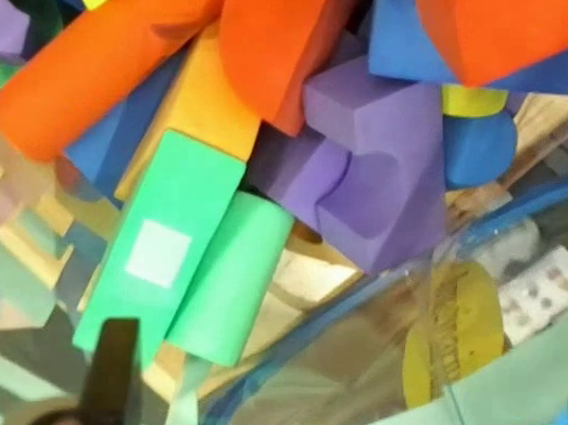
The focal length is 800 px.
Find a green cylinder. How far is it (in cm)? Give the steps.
Pixel: (237, 279)
Edge pixels: (198, 357), (269, 200)
Size in the image = √((269 − 198)² + (357 − 200)²) = 172 px
Physical size ≈ 7.8 cm
Depth = focal length × physical size ÷ size in the image = 800 × 7.8 ÷ 172 = 36.3 cm
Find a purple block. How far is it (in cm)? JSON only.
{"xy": [388, 175], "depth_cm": 32.7}
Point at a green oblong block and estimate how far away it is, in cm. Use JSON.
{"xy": [175, 198], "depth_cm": 33.8}
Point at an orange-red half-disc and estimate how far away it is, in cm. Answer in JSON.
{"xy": [286, 14], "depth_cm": 30.6}
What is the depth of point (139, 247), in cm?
34.6
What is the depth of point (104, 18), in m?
0.327
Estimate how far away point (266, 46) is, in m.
0.311
